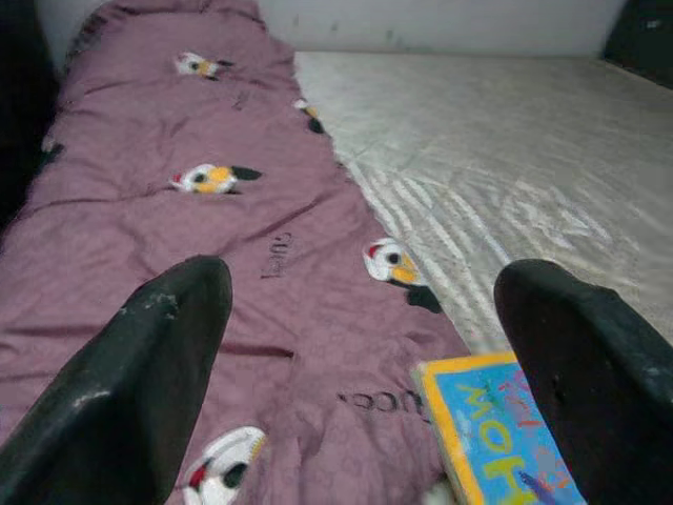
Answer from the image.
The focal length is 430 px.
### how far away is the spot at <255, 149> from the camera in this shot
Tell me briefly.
75.9 centimeters.

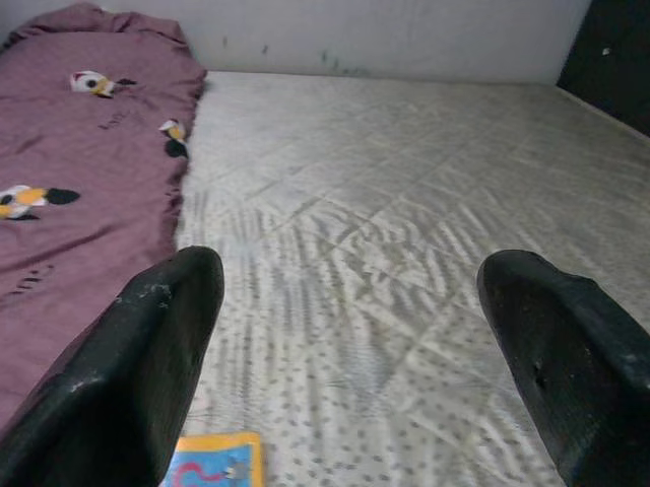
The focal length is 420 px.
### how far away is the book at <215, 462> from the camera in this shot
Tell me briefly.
35.7 centimeters.

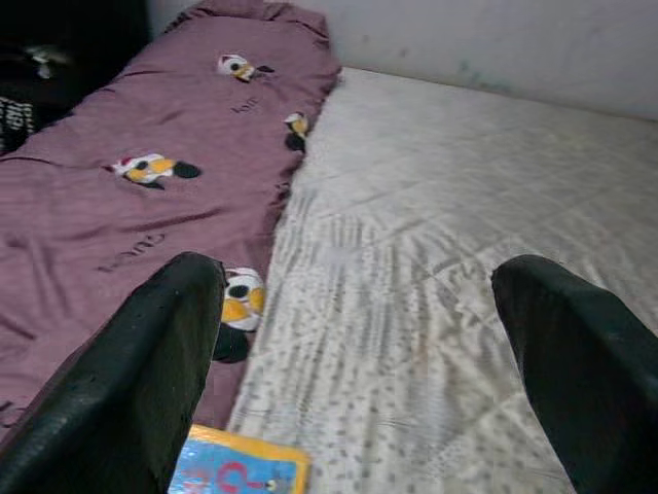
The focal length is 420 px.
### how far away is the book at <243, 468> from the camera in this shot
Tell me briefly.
36.3 centimeters.

